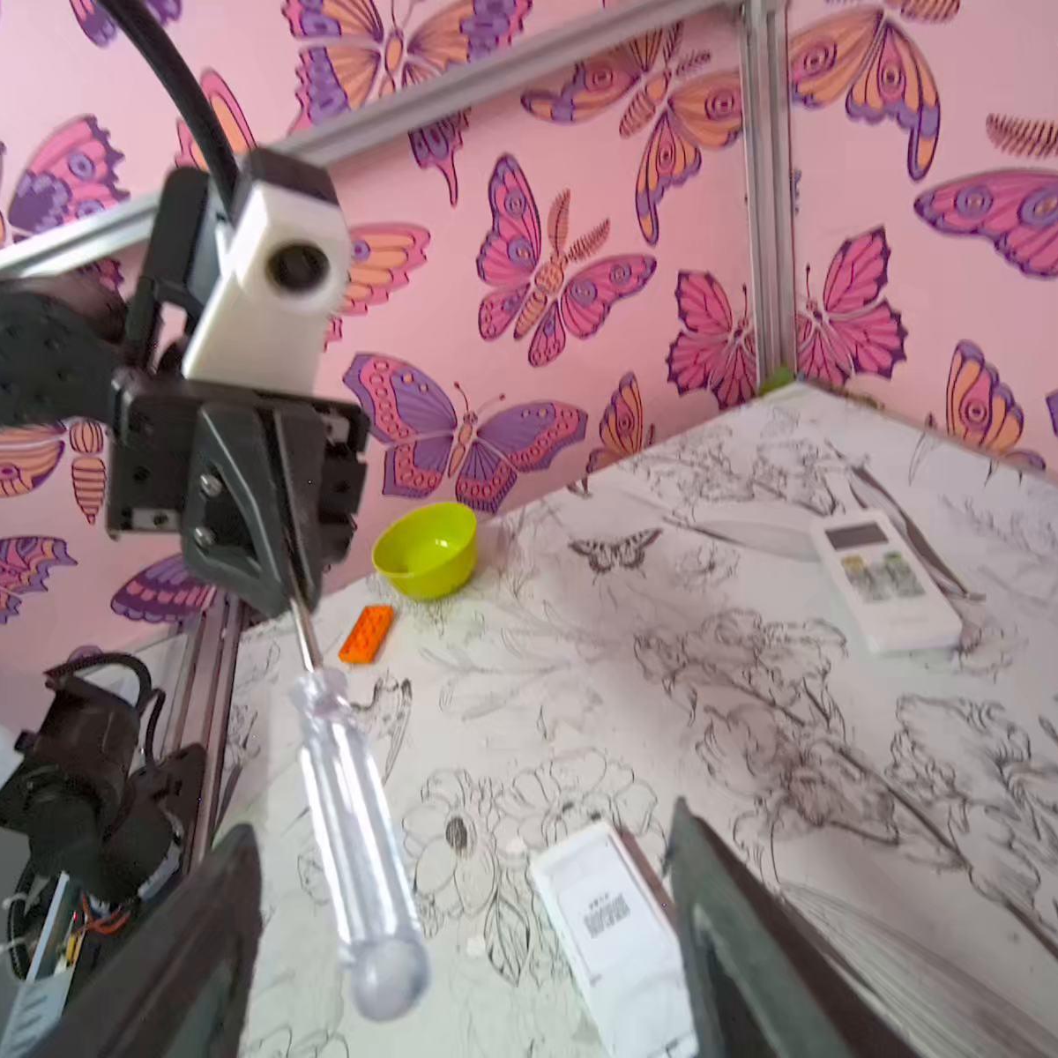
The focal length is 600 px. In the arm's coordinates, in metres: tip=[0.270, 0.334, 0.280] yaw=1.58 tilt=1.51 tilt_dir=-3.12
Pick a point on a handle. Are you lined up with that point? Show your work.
Handle: at (355, 843)
Going straight down, the gripper lands: below the picture
Offset right in the picture: about -0.028 m
Offset up in the picture: about 0.020 m
Picture right, in the arm's axes = (cos(yaw), sin(yaw)) = (cos(1.58), sin(1.58)) = (-0.009, 1.000)
Picture up, in the arm's axes = (-sin(yaw), cos(yaw)) = (-1.000, -0.009)
Move = offset right * picture right + offset up * picture up = -0.028 * (-0.009, 1.000) + 0.020 * (-1.000, -0.009) = (-0.020, -0.028) m
Goal = tip + move = (0.270, 0.334) + (-0.020, -0.028) = (0.250, 0.306) m
Length of the move = sqrt((-0.020)^2 + (-0.028)^2) = 0.034 m
Lined up (within 0.02 m)? 0.034 >= 0.02, so no
